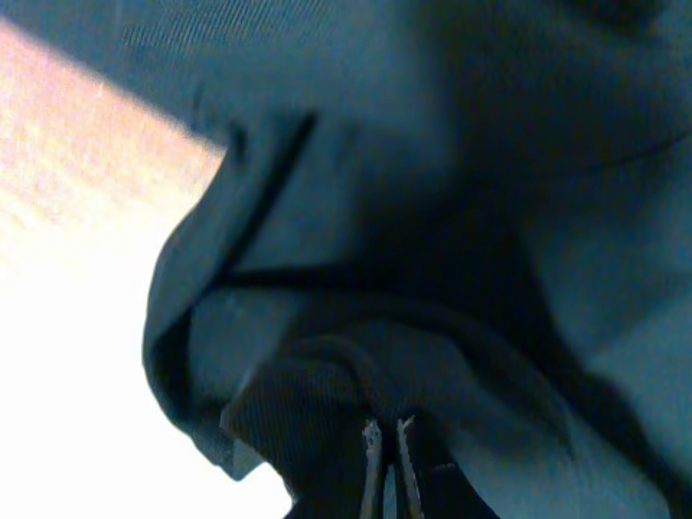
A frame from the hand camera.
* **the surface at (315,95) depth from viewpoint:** 16.1 cm.
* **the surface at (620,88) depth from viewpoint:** 15.8 cm.
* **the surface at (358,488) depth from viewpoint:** 6.1 cm.
